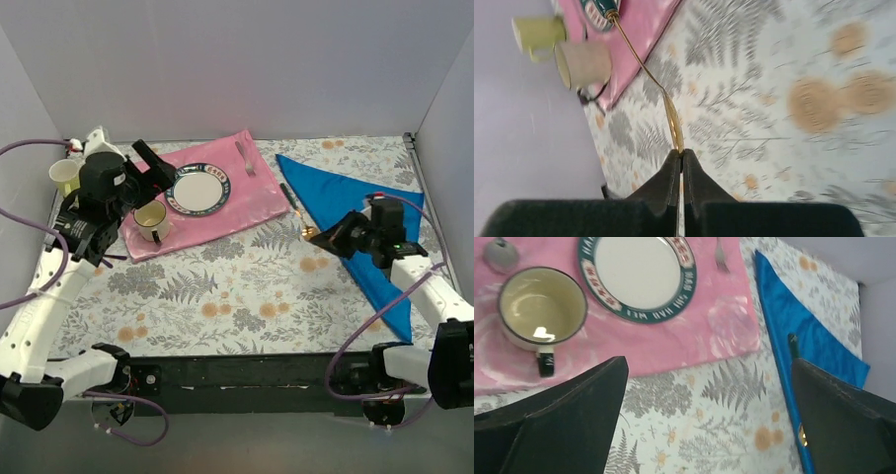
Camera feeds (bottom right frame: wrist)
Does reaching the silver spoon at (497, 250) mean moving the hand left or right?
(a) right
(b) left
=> (b) left
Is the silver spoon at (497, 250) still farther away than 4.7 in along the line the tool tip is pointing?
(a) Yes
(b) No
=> (a) Yes
